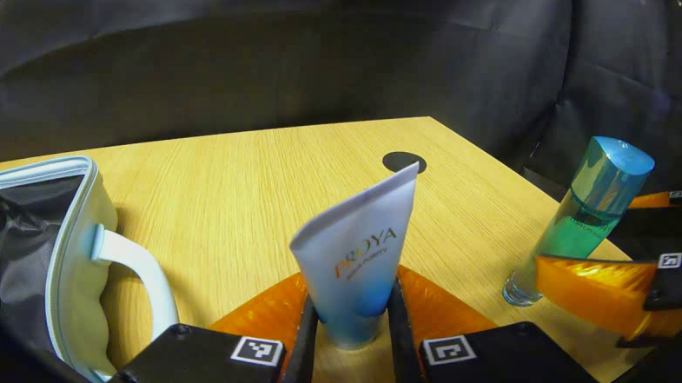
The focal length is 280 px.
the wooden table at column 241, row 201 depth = 237 mm
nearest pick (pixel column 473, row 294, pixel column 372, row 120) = Pixel column 473, row 294
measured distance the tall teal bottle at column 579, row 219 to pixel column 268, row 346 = 152 mm
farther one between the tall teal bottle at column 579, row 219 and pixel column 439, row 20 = Pixel column 439, row 20
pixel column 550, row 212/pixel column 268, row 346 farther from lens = Pixel column 550, row 212
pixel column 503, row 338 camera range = 66 mm
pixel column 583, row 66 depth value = 342 mm
